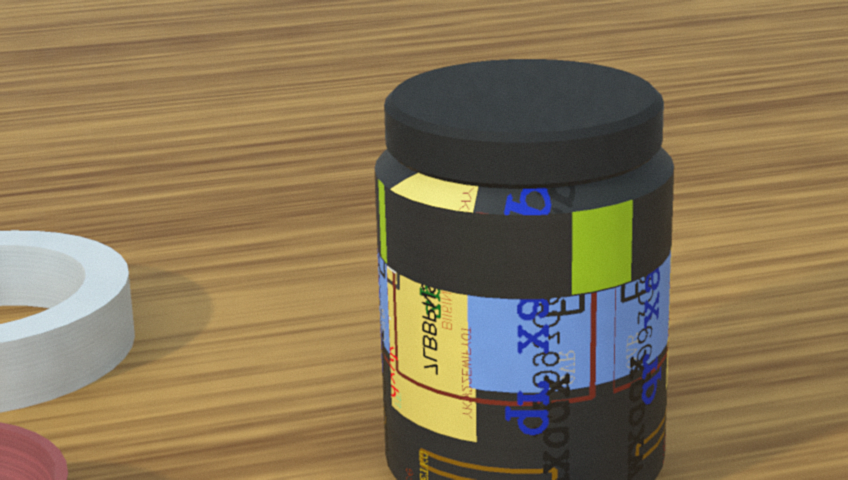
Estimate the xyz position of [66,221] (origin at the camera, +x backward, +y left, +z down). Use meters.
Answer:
(-0.686, 0.150, -0.008)

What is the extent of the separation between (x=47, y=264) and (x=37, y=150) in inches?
7.83

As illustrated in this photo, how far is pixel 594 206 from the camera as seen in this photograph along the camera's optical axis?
411mm

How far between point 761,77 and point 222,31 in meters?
0.330

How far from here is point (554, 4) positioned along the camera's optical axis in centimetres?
103.6

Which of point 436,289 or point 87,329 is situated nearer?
point 436,289

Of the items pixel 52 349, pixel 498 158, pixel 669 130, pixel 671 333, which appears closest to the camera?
pixel 498 158

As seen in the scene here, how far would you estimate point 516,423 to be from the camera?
0.429 m

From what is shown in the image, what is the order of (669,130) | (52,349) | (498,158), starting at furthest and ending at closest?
(669,130) > (52,349) > (498,158)

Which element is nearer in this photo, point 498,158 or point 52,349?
point 498,158

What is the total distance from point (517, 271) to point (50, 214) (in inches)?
13.20

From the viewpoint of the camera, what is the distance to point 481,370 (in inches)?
16.77

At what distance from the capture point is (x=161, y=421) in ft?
1.683

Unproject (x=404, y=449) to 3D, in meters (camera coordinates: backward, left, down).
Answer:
(-0.453, 0.005, 0.058)

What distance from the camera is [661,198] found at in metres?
0.428

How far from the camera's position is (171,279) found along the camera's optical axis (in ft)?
2.043

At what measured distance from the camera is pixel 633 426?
0.442 m

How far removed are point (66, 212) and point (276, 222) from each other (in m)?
0.093

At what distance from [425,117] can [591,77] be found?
5.7cm

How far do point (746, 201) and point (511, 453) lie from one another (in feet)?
0.944

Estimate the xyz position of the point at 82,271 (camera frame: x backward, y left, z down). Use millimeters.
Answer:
(-575, 121, 11)

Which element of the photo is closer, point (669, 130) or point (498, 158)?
point (498, 158)

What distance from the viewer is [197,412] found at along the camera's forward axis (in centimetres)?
51.8
